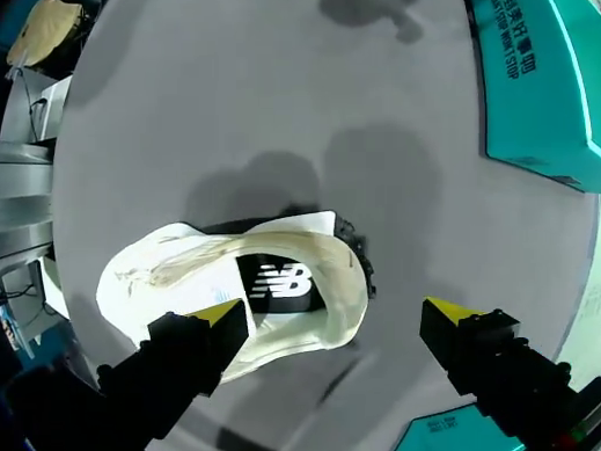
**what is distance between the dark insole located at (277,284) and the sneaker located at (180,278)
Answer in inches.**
~3.3 in

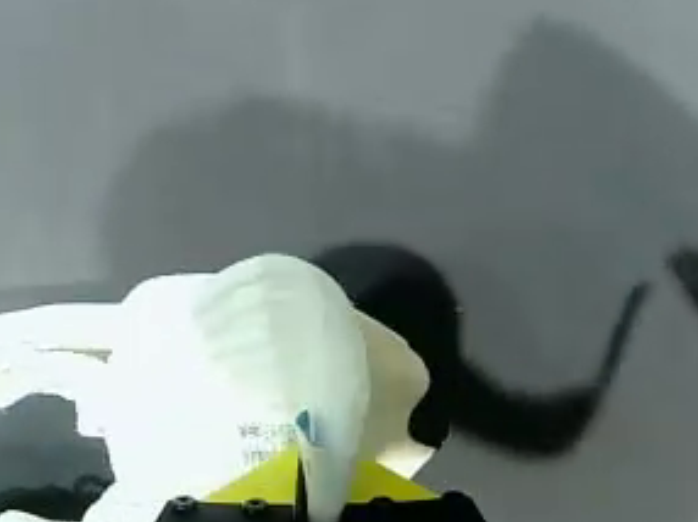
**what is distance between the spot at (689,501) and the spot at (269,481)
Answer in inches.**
~9.5 in

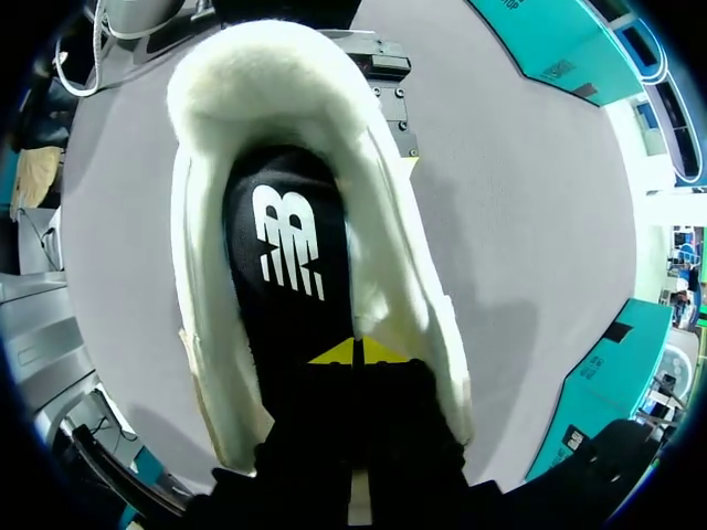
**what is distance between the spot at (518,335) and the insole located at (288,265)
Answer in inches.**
~8.3 in

